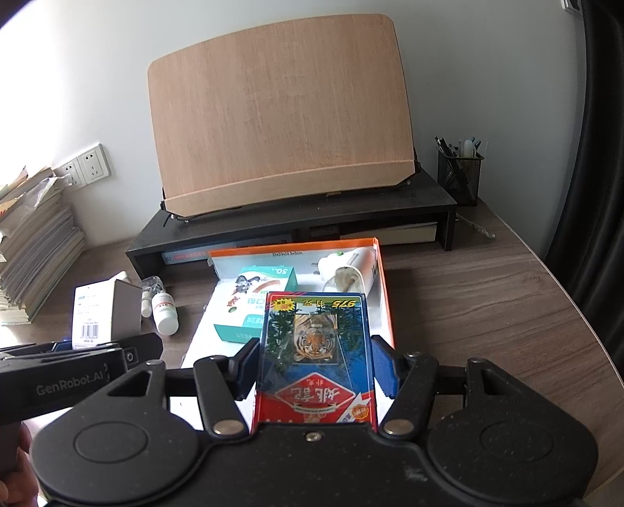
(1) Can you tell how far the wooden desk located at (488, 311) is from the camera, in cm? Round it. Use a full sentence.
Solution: In camera coordinates, the wooden desk located at (488, 311) has a depth of 29 cm.
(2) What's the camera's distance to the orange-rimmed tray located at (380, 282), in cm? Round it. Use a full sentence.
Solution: Looking through the camera, the orange-rimmed tray located at (380, 282) is about 31 cm away.
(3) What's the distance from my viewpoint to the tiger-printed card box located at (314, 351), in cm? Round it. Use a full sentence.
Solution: The camera is separated from the tiger-printed card box located at (314, 351) by 13 cm.
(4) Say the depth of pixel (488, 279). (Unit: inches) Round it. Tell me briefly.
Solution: Pixel (488, 279) sits 13 in from the camera.
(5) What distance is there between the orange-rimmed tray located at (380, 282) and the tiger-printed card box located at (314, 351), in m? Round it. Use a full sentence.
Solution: The Euclidean distance from the orange-rimmed tray located at (380, 282) to the tiger-printed card box located at (314, 351) measures 0.19 m.
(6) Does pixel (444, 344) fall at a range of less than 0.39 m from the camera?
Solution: yes
